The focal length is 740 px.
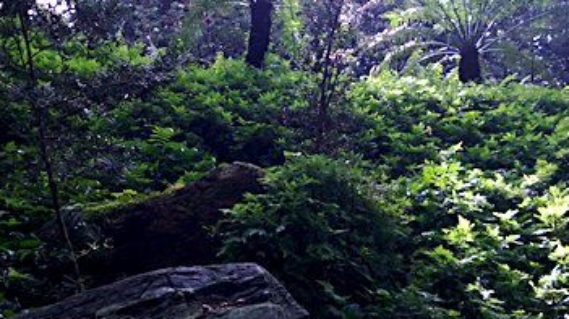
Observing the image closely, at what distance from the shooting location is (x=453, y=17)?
43.7 feet

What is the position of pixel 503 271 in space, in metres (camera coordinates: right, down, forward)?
(1.64, 0.84, 5.67)

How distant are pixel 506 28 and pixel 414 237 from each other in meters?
11.2

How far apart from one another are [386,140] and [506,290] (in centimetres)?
393

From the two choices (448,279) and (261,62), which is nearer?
(448,279)

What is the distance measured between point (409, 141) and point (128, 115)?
341 cm

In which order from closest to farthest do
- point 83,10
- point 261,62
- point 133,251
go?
point 83,10
point 133,251
point 261,62

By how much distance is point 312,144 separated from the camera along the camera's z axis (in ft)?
26.3

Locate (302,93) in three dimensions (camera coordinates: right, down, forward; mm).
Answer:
(218, -826, 9148)

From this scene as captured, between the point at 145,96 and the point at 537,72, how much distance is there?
11460 mm

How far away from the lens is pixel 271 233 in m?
5.06

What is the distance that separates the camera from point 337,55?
843cm

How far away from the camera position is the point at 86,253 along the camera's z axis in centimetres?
473

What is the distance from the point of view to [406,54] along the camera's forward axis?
15166 mm

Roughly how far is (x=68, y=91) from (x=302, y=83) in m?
5.97

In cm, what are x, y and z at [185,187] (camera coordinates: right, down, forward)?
(-77, 21, 574)

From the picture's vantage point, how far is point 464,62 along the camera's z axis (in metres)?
13.4

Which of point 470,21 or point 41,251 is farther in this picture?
point 470,21

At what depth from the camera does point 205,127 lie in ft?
28.8

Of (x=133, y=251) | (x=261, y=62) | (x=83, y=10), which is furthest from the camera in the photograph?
(x=261, y=62)

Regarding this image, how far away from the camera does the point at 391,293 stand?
17.3 feet

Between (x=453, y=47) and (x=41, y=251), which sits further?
(x=453, y=47)

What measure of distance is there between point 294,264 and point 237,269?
1.56m
